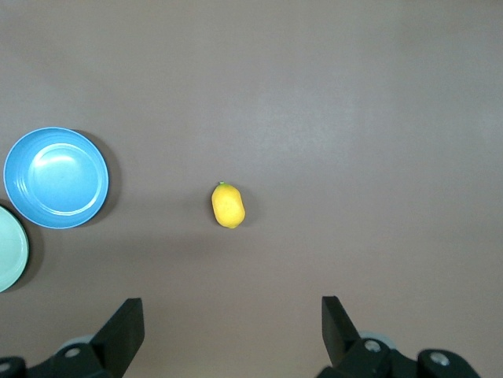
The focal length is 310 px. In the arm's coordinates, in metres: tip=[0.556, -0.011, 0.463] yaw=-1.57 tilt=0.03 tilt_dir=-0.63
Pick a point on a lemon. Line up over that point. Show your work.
Lemon: at (228, 205)
Where the gripper would land: (241, 201)
Offset right in the image: about -0.025 m
Offset up in the image: about -0.006 m
Image right, in the arm's axes = (cos(yaw), sin(yaw)) = (cos(-1.57), sin(-1.57)) = (0.001, -1.000)
Image up, in the arm's axes = (-sin(yaw), cos(yaw)) = (1.000, 0.001)
Move = offset right * image right + offset up * image up = -0.025 * (0.001, -1.000) + (-0.006) * (1.000, 0.001) = (-0.006, 0.025) m
Target = tip + move = (0.556, -0.011) + (-0.006, 0.025) = (0.550, 0.014) m
Distance to move = sqrt((-0.006)^2 + 0.025^2) = 0.026 m
Lined up before the move (within 0.02 m)? 0.026 >= 0.02, so no
